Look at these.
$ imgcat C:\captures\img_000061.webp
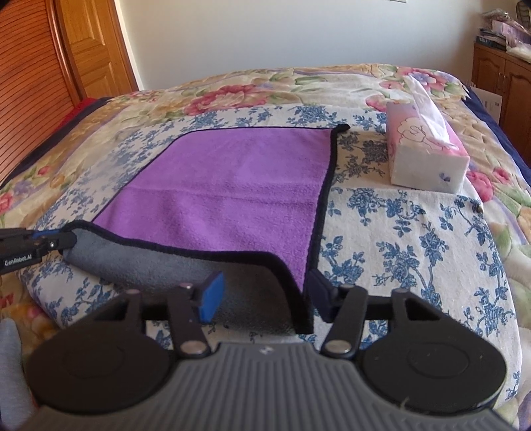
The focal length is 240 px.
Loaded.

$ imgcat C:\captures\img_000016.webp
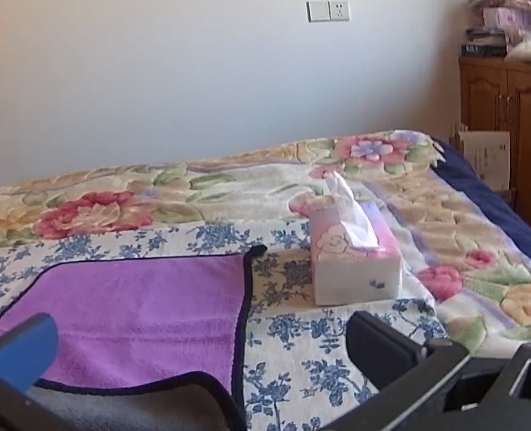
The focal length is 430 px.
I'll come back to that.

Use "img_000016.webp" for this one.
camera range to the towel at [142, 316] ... 415 mm.
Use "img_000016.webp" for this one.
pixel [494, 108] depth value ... 1452 mm.
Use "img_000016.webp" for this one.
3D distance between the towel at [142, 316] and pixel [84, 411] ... 148 mm.
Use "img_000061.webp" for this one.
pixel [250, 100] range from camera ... 570 mm.
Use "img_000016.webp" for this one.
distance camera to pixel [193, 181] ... 928 mm.
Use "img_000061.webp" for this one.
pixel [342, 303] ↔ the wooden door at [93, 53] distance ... 1927 mm.
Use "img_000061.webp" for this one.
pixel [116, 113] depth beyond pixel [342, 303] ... 607 mm.
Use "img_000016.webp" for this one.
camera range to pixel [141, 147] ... 1725 mm.
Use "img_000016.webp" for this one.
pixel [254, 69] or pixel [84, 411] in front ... Pixel [84, 411].
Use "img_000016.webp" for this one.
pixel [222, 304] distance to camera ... 433 mm.
